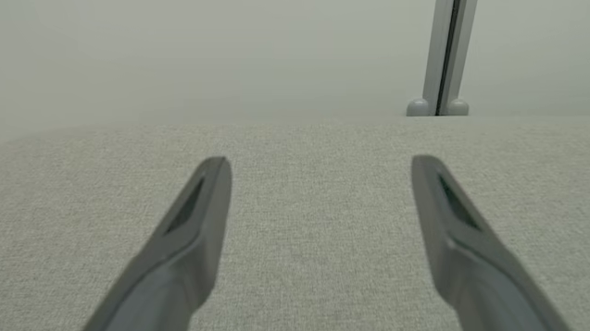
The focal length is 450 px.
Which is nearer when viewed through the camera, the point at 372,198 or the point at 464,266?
the point at 464,266

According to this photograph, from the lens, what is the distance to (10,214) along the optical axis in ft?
1.197

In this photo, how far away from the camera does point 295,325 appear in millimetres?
259

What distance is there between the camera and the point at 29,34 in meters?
0.777

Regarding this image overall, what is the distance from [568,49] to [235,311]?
0.777 metres

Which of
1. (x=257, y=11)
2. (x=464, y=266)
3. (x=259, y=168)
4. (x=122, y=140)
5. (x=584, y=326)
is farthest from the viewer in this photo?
(x=257, y=11)

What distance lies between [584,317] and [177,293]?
264 mm

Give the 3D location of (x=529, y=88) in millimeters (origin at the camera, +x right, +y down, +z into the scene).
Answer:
(439, -144, 809)

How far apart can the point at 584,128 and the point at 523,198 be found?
18.1 cm

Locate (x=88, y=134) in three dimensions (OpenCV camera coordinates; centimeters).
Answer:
(-21.5, -3.3, 49.0)

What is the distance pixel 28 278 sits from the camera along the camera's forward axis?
0.304 m

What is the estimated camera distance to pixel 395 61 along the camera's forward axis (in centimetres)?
78.7

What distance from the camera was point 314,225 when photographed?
1.080 ft

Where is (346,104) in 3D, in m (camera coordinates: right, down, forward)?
(0.097, -0.113, 0.832)

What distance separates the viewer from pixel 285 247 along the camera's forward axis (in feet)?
1.019

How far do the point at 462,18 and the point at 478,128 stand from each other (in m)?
0.372

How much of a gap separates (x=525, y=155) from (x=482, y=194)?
0.089 metres

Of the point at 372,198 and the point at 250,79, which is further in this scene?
the point at 250,79

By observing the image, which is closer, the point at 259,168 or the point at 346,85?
the point at 259,168

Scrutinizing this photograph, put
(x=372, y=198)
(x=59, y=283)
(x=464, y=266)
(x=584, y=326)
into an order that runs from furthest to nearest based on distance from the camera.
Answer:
(x=372, y=198) → (x=59, y=283) → (x=584, y=326) → (x=464, y=266)

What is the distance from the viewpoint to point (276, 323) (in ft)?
0.860

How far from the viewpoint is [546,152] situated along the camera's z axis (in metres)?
0.408
